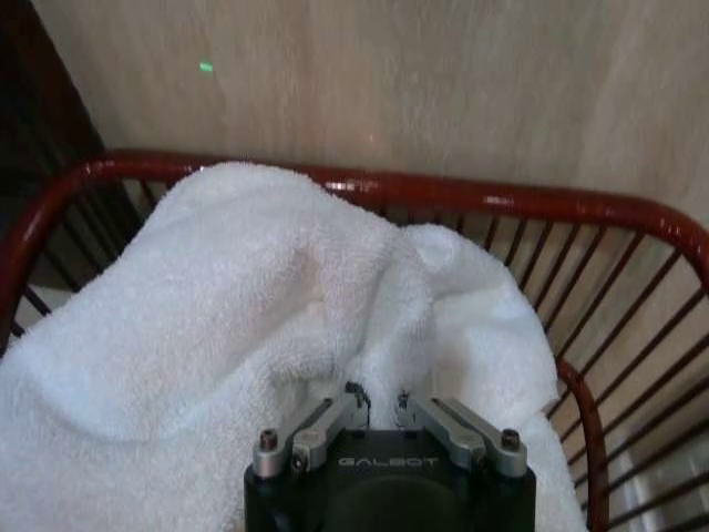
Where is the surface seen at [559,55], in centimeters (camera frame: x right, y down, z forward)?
(11.1, -8.8, 19.5)

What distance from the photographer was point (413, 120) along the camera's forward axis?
22.4 cm

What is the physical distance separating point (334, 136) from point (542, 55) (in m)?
0.126

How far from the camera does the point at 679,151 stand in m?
0.213

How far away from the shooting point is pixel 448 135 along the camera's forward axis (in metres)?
0.228

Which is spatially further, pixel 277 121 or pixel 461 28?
pixel 277 121

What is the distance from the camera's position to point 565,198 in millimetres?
221

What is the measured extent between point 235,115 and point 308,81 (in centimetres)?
5.3

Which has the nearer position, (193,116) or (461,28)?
(461,28)

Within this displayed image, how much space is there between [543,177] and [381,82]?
11.6 centimetres

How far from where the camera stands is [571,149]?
0.725ft

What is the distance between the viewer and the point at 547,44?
0.193 metres

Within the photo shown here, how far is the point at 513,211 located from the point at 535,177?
30 mm

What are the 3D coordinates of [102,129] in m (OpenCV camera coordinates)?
(-0.176, -0.074, 0.247)

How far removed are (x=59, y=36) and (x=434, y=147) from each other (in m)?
0.235

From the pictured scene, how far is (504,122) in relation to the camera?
218 millimetres

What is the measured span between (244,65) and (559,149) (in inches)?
7.78

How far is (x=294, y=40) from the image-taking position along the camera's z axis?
0.676 ft

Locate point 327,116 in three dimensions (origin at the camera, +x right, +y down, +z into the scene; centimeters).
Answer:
(-1.9, -7.4, 23.0)

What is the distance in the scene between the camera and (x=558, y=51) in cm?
19.4

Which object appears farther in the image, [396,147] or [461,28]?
[396,147]
